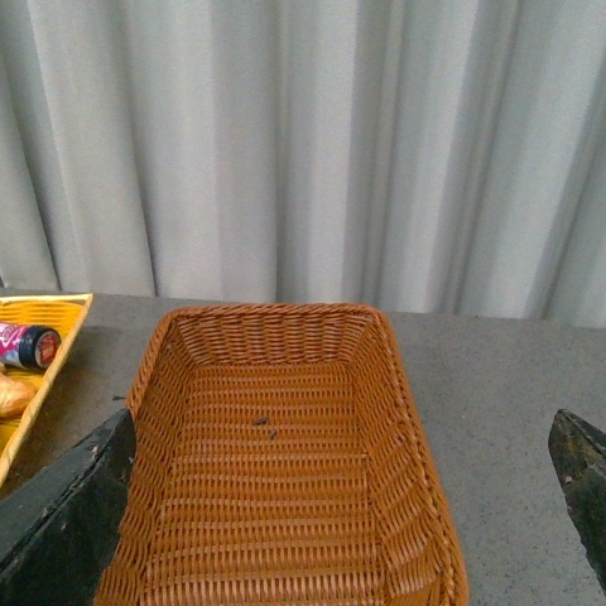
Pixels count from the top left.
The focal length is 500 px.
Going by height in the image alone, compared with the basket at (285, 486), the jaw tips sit higher.
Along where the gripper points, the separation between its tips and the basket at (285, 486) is 0.21 meters.
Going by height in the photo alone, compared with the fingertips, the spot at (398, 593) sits lower.
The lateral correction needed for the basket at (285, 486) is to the left.
